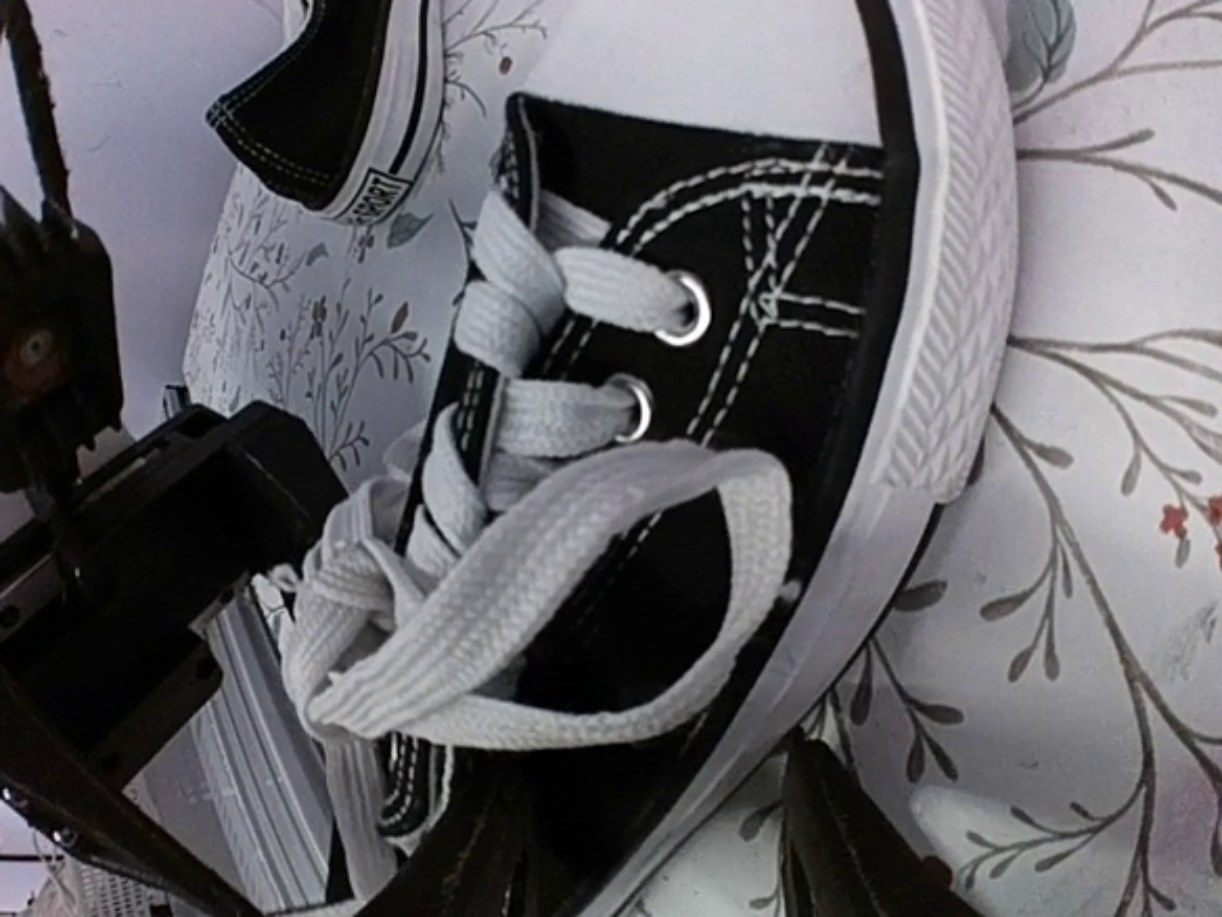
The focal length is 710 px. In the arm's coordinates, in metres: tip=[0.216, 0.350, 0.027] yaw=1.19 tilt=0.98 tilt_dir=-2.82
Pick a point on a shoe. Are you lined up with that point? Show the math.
Shoe: at (693, 446)
Spot straight below the gripper: (657, 776)
Offset right in the image: about 0.022 m
Offset up in the image: about 0.043 m
Image right, in the arm's axes = (cos(yaw), sin(yaw)) = (cos(1.19), sin(1.19)) = (0.372, 0.928)
Image up, in the arm's axes = (-sin(yaw), cos(yaw)) = (-0.928, 0.372)
Move = offset right * image right + offset up * image up = 0.022 * (0.372, 0.928) + 0.043 * (-0.928, 0.372) = (-0.032, 0.036) m
Goal = tip + move = (0.216, 0.350) + (-0.032, 0.036) = (0.184, 0.386) m
Distance to move = sqrt((-0.032)^2 + 0.036^2) = 0.048 m
Lined up (within 0.02 m)? 0.048 >= 0.02, so no
